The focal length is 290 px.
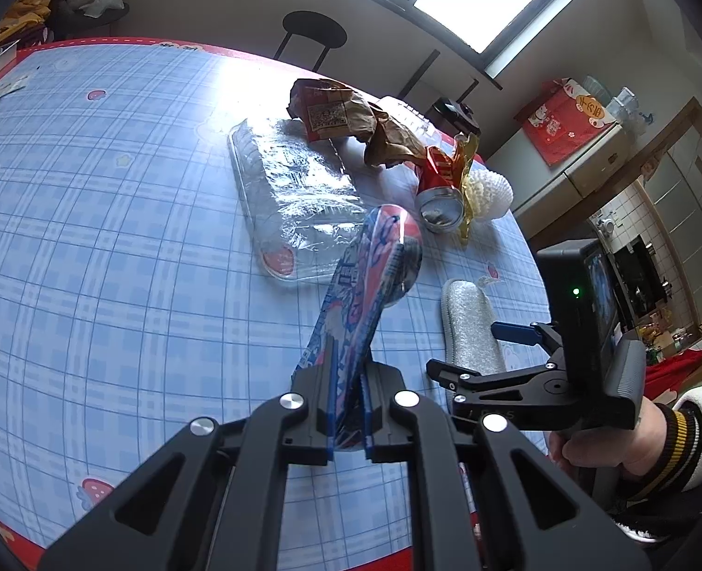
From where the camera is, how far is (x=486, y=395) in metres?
0.145

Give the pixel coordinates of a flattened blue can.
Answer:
[367,293]

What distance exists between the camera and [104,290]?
129 mm

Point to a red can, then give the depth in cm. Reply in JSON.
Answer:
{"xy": [442, 195], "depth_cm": 27.7}

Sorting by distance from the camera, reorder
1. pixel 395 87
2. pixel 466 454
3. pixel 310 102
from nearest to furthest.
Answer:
pixel 466 454
pixel 310 102
pixel 395 87

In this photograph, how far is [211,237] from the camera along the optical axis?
18.6cm

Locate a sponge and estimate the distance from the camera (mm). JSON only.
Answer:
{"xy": [470, 321], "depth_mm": 253}

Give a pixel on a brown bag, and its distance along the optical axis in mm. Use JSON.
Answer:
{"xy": [344, 111], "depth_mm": 246}

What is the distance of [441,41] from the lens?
953mm

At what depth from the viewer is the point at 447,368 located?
192mm

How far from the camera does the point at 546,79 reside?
1.133m

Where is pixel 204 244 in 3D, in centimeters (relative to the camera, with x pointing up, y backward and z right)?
(2.8, -18.1, -10.2)

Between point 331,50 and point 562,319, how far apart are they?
4.438 feet

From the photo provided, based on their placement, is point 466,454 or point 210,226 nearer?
point 466,454

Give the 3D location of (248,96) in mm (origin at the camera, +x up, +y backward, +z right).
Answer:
(235, -284, -128)

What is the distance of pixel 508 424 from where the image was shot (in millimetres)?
64

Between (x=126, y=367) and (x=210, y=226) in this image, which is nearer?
(x=126, y=367)

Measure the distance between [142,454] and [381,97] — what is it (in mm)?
1594

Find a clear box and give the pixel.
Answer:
(288,186)

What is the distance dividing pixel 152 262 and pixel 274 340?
9.8 centimetres

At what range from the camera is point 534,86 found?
120.1cm

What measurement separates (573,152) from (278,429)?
72.41 inches
